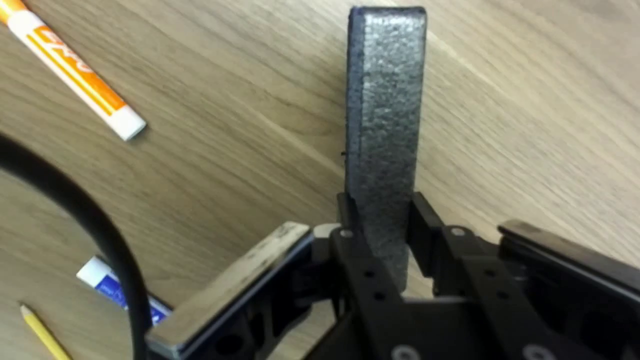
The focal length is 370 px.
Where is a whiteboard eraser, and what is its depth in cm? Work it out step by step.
Location: (387, 100)
Endpoints: (345, 146), (417, 149)
Apparent size = sqrt((417 - 345)^2 + (149 - 146)^2) = 72 px
Actual size: about 3.1 cm
Distance = focal length * actual size / apparent size = 370 * 3.1 / 72 = 15.9 cm
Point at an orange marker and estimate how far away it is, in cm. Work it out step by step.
Location: (79, 75)
Endpoints: (59, 77), (79, 57)
Apparent size = sqrt((79 - 59)^2 + (77 - 57)^2) = 28 px
Actual size: about 1.8 cm
Distance = focal length * actual size / apparent size = 370 * 1.8 / 28 = 23.8 cm
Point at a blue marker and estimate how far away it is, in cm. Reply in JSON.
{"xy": [111, 290], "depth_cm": 28.4}
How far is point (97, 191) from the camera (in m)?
0.27
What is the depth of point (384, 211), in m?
0.16
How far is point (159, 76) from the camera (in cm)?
24.4
